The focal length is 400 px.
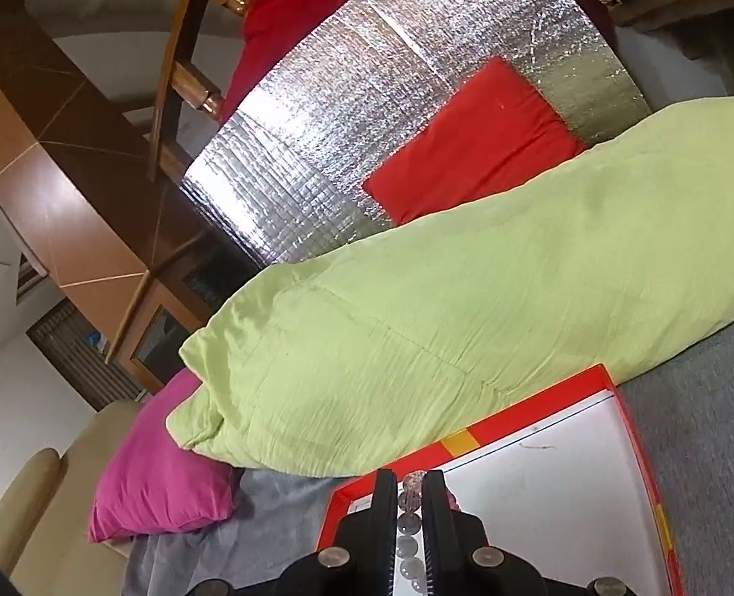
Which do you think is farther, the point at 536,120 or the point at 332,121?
the point at 332,121

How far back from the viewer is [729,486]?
0.387 feet

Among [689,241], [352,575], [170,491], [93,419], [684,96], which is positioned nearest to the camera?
[352,575]

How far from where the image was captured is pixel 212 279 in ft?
3.265

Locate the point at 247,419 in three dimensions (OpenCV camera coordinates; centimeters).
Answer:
(-13.2, 12.7, 40.1)

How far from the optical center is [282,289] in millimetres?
546

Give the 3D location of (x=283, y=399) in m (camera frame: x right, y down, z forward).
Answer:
(-0.083, 0.097, 0.374)

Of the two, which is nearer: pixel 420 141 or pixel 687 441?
pixel 687 441

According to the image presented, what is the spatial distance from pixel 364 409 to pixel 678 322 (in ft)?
0.868

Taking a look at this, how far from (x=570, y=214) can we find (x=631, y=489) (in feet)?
0.635

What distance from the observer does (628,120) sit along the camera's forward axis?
60.5 cm

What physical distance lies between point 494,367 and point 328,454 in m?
0.196

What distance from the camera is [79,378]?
3673 millimetres

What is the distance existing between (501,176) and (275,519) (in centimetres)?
67.2

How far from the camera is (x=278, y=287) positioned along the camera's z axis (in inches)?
21.56

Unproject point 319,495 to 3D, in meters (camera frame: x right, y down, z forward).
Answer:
(-0.059, 0.225, 0.414)

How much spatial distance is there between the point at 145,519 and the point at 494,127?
92.9 centimetres

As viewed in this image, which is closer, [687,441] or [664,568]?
[664,568]

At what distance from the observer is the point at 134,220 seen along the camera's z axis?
90.6 centimetres

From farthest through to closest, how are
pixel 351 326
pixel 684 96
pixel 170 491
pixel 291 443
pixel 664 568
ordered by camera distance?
pixel 684 96 → pixel 170 491 → pixel 291 443 → pixel 351 326 → pixel 664 568

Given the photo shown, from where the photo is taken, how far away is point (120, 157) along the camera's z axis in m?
0.973

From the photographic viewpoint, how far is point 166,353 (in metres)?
1.003

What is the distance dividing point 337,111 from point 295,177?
0.186 metres
